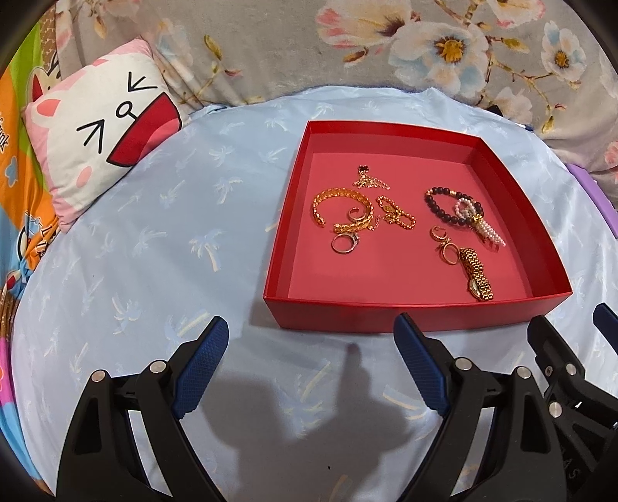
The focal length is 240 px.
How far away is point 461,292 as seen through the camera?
0.541 feet

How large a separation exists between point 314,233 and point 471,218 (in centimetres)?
15.6

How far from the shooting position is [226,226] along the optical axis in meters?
0.231

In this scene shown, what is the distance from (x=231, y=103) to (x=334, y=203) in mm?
424

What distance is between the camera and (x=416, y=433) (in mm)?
107

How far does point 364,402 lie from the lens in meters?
0.126

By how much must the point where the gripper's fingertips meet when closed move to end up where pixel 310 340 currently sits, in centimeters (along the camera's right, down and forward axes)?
(0.1, 2.7, 2.6)

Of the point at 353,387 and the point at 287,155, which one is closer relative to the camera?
the point at 353,387

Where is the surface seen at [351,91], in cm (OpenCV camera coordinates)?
(8.5, -32.3, 39.9)

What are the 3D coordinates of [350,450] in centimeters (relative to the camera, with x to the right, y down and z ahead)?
(2.6, 12.3, 10.6)

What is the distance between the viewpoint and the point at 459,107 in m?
0.335

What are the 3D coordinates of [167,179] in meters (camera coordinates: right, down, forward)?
(-0.219, -0.110, 0.308)

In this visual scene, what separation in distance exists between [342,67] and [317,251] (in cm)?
41.3

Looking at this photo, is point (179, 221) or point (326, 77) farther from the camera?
point (326, 77)

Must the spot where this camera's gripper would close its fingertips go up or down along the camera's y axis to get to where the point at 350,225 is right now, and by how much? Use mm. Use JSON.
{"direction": "up", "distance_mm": 57}

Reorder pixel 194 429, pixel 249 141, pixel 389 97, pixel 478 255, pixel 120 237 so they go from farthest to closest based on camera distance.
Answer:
pixel 389 97 > pixel 249 141 > pixel 120 237 > pixel 478 255 > pixel 194 429

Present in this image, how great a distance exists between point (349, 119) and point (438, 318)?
1.078 ft

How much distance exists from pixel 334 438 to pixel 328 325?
0.076 metres

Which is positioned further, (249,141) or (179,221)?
(249,141)

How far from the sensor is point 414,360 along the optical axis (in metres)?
0.085

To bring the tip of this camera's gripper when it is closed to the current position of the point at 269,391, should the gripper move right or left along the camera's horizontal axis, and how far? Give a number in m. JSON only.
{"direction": "left", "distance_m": 0.026}

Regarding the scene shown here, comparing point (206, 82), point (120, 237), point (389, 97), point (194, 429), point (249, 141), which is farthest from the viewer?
point (206, 82)

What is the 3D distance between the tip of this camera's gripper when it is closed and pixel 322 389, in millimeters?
55

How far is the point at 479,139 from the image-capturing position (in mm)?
234

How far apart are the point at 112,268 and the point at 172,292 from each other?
0.113m

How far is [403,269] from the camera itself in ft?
0.604

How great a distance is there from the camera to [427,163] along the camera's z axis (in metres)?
0.274
